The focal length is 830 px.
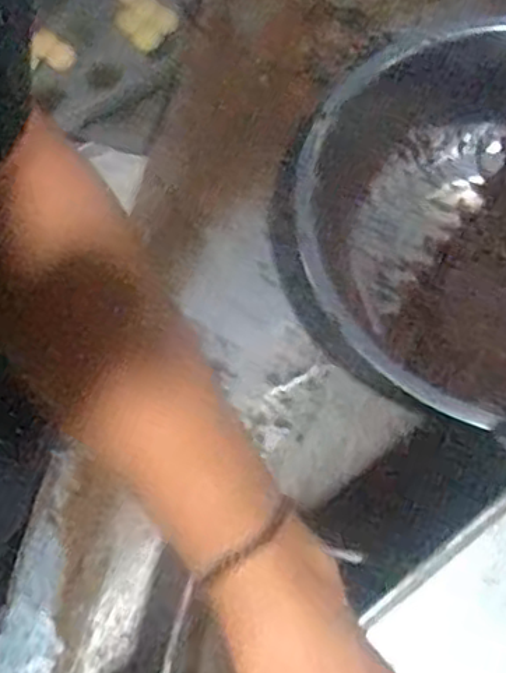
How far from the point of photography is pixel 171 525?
0.351 metres

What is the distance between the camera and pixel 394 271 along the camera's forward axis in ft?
2.512

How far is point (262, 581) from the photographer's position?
334mm

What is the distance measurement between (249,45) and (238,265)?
0.988 ft

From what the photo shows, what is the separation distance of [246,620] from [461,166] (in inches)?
22.35

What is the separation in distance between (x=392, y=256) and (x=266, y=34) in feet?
1.035

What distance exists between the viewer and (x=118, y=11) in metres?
1.673

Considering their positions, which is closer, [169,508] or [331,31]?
[169,508]

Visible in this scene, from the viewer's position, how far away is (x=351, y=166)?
2.602 feet

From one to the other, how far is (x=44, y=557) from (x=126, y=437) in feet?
1.258

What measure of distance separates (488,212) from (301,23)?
12.07 inches

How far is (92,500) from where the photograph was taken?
2.327 ft

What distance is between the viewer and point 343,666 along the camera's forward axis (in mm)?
331

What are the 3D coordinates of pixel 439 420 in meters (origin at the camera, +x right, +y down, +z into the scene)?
(0.153, 0.066, 0.713)

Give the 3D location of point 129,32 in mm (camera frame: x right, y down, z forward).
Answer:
(-263, -644, 1673)

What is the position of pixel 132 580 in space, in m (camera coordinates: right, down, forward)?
(-0.096, 0.186, 0.685)

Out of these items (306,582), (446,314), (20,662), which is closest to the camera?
(306,582)

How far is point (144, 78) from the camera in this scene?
1.671 metres

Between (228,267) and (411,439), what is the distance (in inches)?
8.48

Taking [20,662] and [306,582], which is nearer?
[306,582]

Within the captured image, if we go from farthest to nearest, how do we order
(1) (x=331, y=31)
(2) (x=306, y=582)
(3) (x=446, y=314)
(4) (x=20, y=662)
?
(1) (x=331, y=31) > (3) (x=446, y=314) > (4) (x=20, y=662) > (2) (x=306, y=582)

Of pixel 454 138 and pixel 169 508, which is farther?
pixel 454 138

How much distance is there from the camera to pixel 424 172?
2.612 feet
